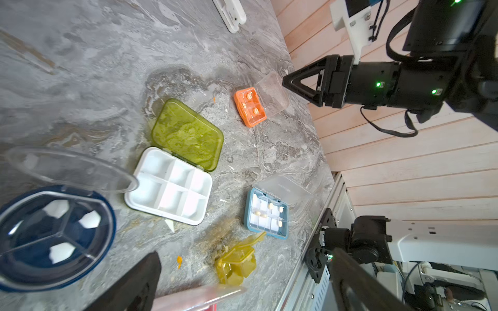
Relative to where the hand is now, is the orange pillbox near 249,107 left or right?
Right.
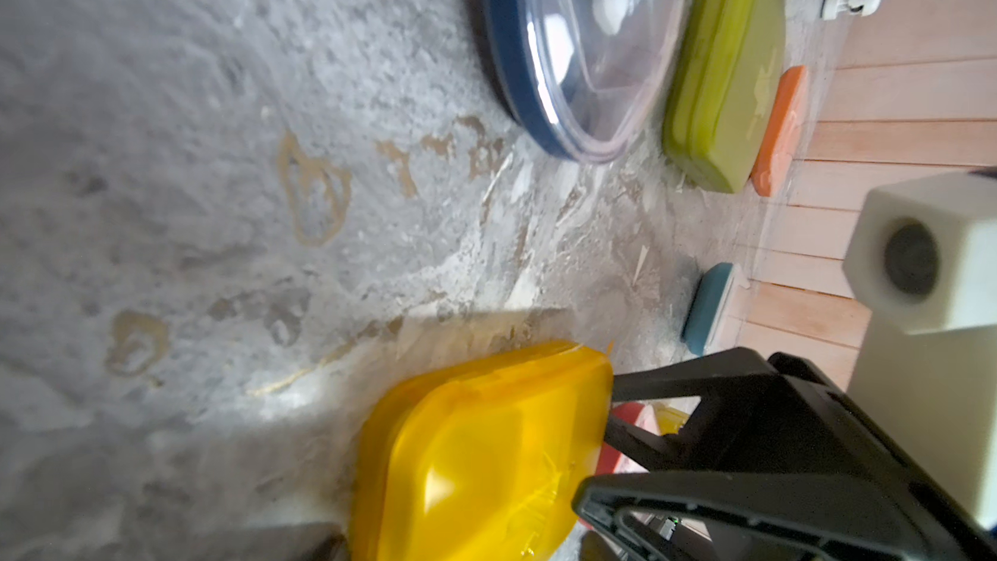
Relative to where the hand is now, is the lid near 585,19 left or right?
Right.
